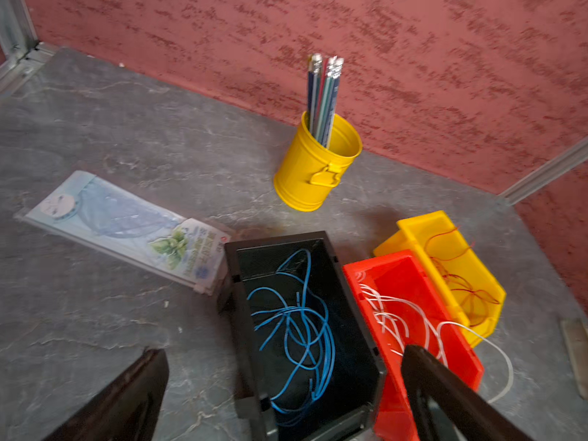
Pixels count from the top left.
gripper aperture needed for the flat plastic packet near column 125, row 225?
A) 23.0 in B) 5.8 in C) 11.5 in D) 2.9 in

D) 2.9 in

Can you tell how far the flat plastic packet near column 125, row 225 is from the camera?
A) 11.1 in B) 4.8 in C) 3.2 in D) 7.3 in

A) 11.1 in

